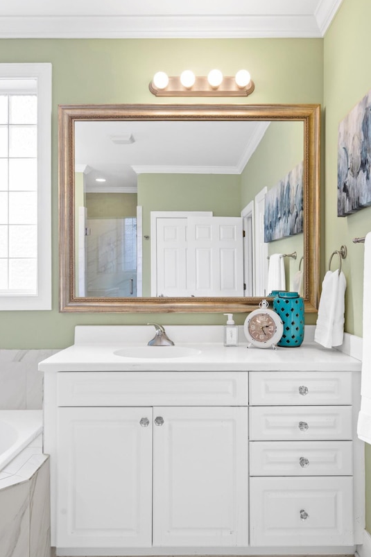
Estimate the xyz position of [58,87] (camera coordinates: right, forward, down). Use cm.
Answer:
(-67, 246, -101)

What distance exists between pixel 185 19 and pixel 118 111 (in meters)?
0.58

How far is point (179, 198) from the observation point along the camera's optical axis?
2.41 metres

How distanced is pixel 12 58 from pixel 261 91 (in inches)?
51.9

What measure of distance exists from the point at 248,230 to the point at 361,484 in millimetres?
1266

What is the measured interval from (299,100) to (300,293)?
1.01 meters

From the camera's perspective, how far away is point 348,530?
187 centimetres

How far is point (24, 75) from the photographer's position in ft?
8.06

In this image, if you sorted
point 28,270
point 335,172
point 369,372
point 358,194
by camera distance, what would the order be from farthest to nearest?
1. point 28,270
2. point 335,172
3. point 358,194
4. point 369,372

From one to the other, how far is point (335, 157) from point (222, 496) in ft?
5.34

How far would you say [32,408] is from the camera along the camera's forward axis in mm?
2443

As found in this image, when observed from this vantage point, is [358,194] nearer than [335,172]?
Yes

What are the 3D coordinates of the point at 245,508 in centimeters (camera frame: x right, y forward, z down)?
(24, 187, 93)

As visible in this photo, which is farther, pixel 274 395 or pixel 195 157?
pixel 195 157

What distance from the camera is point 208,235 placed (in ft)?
7.89

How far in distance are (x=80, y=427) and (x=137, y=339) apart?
25.2 inches

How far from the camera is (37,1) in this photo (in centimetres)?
227

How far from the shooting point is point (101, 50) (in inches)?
96.6

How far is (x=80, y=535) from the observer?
6.17 ft

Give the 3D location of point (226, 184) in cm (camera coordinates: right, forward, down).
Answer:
(21, 240, -48)

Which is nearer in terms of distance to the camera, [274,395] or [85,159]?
[274,395]

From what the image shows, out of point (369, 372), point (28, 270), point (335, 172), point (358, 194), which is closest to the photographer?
point (369, 372)

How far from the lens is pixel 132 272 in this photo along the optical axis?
2429 millimetres
